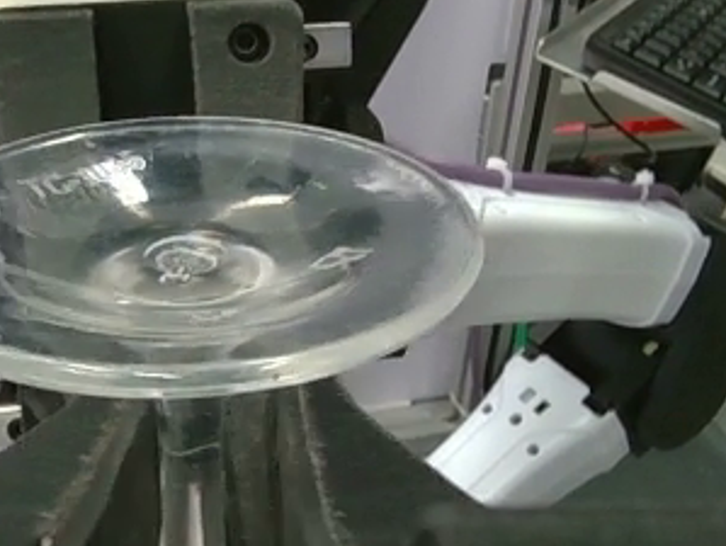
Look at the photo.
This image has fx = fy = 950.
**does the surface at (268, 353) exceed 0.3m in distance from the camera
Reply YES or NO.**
NO

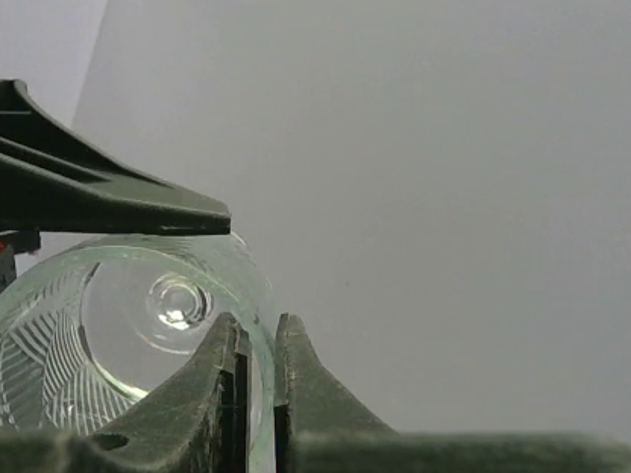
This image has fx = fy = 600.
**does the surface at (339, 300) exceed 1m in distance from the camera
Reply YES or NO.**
NO

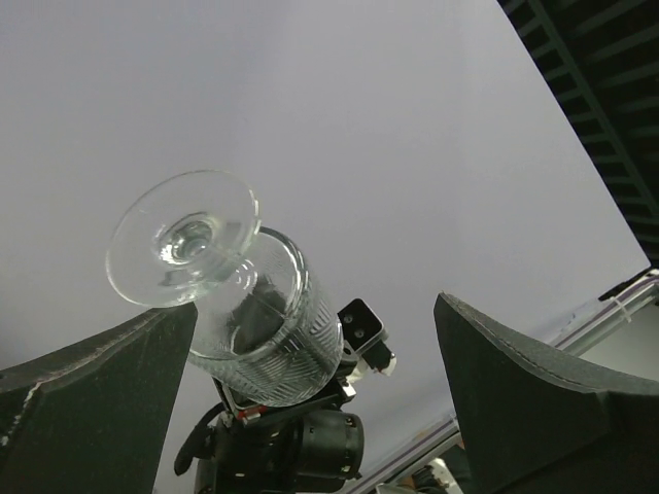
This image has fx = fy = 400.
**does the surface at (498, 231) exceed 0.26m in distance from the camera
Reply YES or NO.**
YES

